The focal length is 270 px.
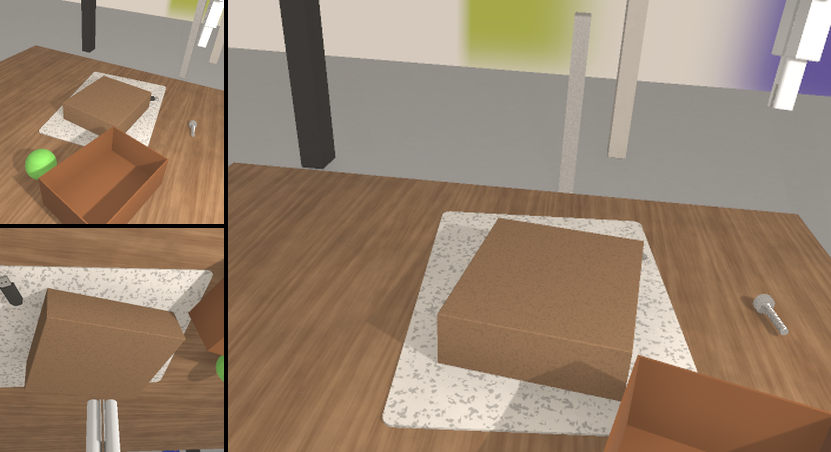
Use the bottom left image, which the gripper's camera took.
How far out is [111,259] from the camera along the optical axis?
0.31 meters

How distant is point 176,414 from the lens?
65.6 cm

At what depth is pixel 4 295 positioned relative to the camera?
0.31 m

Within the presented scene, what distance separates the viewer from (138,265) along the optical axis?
320mm

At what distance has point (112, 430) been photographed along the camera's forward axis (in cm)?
11.7

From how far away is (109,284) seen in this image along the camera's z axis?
1.089 feet
